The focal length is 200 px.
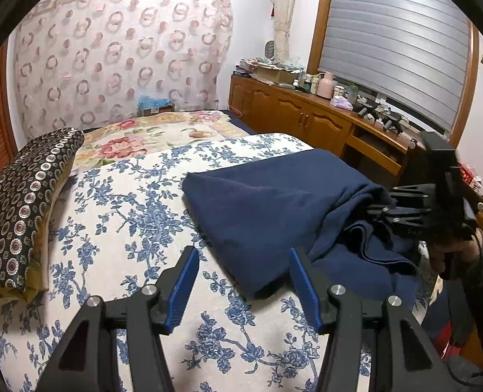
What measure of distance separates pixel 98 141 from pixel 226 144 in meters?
1.002

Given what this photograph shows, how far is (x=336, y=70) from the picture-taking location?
1.450 metres

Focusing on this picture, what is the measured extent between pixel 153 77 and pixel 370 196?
2056 millimetres

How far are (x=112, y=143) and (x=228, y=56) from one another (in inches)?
64.83

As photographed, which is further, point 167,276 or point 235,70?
point 235,70

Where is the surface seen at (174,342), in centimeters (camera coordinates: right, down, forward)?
(-5.7, 12.3, 13.0)

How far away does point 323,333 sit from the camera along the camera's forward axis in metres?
0.061

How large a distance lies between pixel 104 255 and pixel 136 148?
0.885 meters

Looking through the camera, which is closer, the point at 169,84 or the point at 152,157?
the point at 152,157

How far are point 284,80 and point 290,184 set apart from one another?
5.372 ft

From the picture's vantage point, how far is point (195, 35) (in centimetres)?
149.1

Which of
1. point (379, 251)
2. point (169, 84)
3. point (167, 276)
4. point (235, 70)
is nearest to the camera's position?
point (167, 276)

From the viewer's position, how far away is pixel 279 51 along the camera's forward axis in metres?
1.703

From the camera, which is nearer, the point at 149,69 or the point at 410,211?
the point at 410,211

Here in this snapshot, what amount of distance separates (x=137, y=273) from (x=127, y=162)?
0.722ft

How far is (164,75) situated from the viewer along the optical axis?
1.624m

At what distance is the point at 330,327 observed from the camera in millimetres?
60

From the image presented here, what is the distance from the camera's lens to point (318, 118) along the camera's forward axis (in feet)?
4.291

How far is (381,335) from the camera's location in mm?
49

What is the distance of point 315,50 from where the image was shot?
1497 mm

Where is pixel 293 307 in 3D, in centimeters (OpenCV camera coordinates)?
(4.9, 10.8, 16.8)

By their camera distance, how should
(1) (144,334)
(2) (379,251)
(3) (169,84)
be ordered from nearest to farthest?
(1) (144,334) < (2) (379,251) < (3) (169,84)

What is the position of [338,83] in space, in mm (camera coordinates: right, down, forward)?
(877, -1031, 1468)
